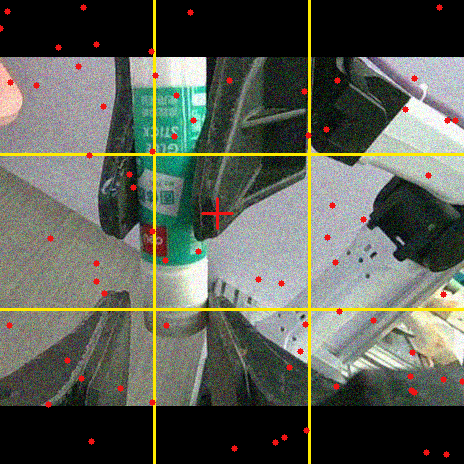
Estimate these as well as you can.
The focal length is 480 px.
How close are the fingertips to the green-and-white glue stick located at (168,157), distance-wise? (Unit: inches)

1.9 inches

